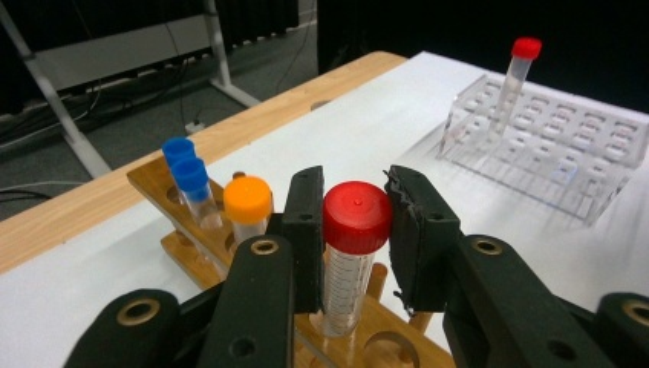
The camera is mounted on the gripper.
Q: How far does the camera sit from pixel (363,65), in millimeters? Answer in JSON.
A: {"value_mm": 615}
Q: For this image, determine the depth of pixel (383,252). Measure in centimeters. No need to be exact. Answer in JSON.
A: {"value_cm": 28}
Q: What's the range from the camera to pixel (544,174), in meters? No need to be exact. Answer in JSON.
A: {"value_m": 0.31}
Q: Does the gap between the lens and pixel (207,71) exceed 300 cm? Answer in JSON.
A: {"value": false}
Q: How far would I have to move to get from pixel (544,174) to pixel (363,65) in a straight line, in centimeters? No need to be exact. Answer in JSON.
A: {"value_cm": 40}
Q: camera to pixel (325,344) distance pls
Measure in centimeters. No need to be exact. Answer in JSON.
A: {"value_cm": 14}
